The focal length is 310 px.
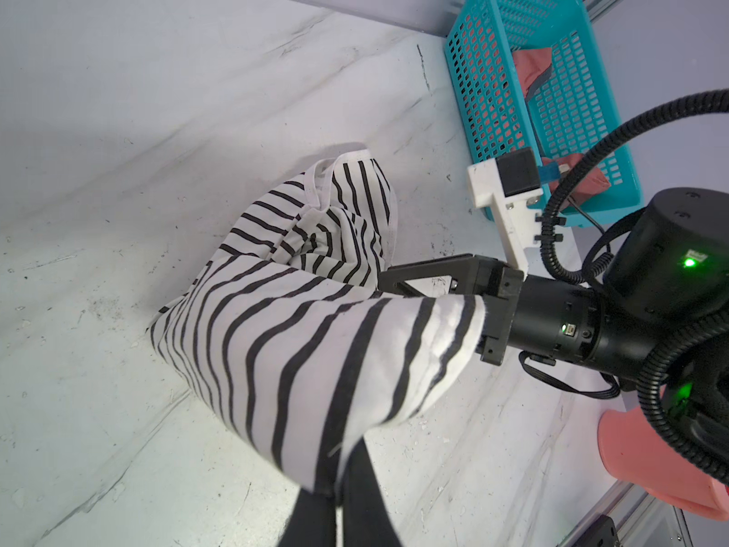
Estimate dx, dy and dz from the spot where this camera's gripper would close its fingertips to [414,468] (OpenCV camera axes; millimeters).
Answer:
(60, 148, 243)

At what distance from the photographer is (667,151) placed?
1.688ft

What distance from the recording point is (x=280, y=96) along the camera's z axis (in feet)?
1.092

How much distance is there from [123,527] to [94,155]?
0.269 meters

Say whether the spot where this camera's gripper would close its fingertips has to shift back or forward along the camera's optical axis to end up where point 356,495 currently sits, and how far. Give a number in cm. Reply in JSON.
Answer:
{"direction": "back", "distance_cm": 2.8}

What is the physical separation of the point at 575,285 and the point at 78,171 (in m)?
0.400

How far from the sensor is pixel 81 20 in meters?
0.248

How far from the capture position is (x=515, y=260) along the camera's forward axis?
237 mm

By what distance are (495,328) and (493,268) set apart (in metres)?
0.040

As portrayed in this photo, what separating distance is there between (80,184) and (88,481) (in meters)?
0.209

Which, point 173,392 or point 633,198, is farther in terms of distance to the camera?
point 633,198

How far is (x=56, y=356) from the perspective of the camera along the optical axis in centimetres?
20.7

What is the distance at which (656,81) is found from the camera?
51.1 cm

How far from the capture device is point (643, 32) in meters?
0.515

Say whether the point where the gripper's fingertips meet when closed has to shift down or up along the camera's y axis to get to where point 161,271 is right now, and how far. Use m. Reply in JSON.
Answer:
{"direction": "up", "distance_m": 0.051}

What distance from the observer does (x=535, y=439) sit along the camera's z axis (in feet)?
1.450

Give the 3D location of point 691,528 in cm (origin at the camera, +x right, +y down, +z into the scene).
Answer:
(58.4, 42.8, 59.7)

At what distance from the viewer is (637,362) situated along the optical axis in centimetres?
21.3

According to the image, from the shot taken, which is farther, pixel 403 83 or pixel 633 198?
pixel 633 198

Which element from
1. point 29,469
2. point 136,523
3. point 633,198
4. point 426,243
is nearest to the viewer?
point 29,469

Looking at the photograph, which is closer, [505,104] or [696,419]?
[696,419]

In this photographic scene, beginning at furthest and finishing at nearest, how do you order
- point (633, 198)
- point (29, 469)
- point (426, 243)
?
1. point (633, 198)
2. point (426, 243)
3. point (29, 469)

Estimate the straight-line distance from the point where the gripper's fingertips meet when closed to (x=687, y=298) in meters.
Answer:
0.209

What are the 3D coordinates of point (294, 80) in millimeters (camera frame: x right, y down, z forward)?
(-81, -208, 346)

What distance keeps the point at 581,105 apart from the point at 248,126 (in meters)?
0.541

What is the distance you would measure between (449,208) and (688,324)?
0.278m

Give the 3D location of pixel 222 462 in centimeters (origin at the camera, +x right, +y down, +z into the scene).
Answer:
(-11.9, 14.7, 24.9)
